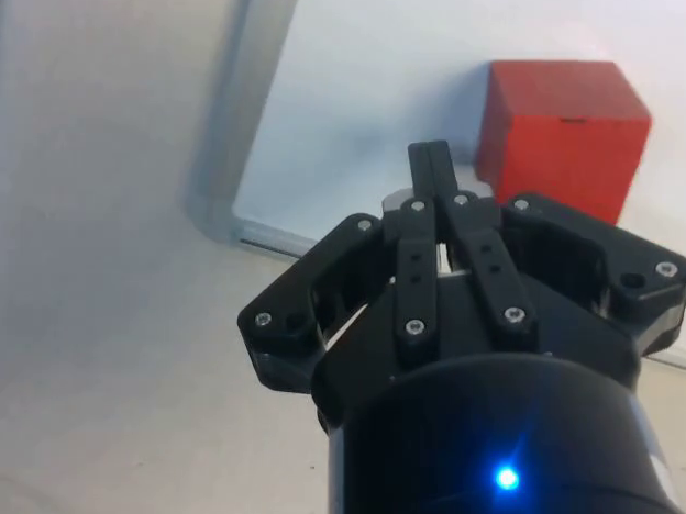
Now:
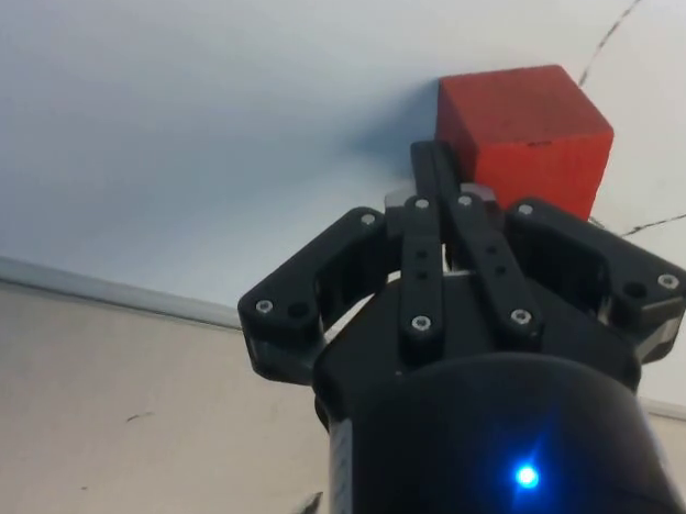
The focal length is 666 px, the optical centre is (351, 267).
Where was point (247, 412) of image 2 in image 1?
hidden
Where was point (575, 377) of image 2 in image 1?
on the gripper
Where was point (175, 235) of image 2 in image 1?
hidden
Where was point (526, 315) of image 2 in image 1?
moved
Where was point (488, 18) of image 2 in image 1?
out of view
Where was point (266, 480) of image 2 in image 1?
hidden
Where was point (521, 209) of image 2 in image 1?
moved
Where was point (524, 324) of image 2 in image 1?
moved
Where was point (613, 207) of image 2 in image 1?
out of view
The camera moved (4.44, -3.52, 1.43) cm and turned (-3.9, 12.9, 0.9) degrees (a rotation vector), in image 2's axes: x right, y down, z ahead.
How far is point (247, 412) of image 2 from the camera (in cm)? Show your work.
Same point in image 1: hidden, so can't triangulate
Estimated depth ≈ 40.5 cm
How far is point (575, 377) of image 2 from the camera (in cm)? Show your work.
Same point in image 1: it moves with the camera, so can't triangulate
Estimated depth ≈ 11.9 cm
